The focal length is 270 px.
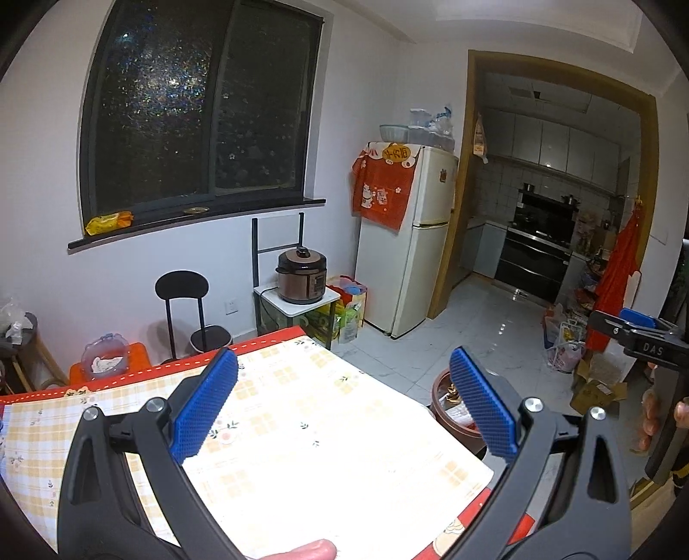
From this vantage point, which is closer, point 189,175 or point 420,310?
point 189,175

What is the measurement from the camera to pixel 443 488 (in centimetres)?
32.8

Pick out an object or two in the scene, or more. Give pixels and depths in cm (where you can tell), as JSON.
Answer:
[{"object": "bin", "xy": [441, 415]}, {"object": "yellow checked tablecloth", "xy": [302, 431], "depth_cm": 44.5}]

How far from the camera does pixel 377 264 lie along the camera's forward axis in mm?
1867

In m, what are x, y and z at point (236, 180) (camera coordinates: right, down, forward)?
(-0.636, -0.561, 1.394)

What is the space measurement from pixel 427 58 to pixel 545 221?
8.077ft

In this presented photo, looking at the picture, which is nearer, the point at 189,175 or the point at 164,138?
the point at 164,138

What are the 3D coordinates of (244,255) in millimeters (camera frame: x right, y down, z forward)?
(-583, -123, 1465)

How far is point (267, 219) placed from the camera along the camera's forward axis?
1.49 m

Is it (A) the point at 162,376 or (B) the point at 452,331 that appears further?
(B) the point at 452,331

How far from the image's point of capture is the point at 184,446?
0.201ft

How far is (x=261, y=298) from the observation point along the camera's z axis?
5.135 ft

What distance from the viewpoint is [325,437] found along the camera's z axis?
0.44m

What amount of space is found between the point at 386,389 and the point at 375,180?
146.1cm

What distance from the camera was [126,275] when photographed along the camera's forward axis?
37.43 inches

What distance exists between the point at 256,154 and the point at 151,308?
106.3cm

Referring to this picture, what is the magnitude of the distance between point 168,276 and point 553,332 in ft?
9.10

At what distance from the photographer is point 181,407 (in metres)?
0.07
